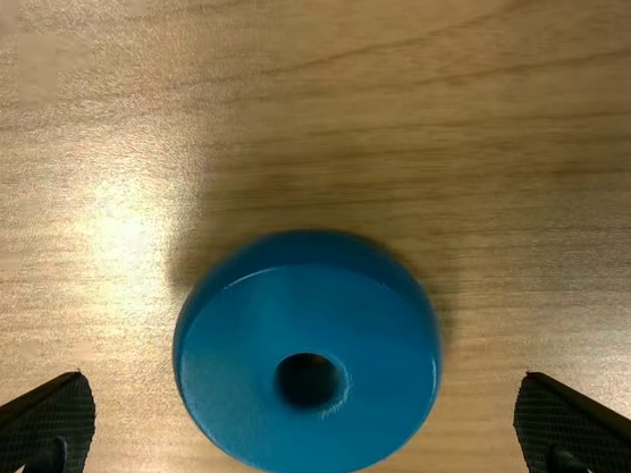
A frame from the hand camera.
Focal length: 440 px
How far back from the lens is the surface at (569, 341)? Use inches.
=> The surface at (569, 341) sits about 4.9 in away.
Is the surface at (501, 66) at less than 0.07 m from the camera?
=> no
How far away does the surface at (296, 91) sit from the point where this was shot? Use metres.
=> 0.101 m, roughly.
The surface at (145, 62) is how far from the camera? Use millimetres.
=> Its depth is about 99 mm.
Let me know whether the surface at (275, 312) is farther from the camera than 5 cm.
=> yes
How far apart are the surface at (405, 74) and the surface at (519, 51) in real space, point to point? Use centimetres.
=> That's roughly 2.5 cm.
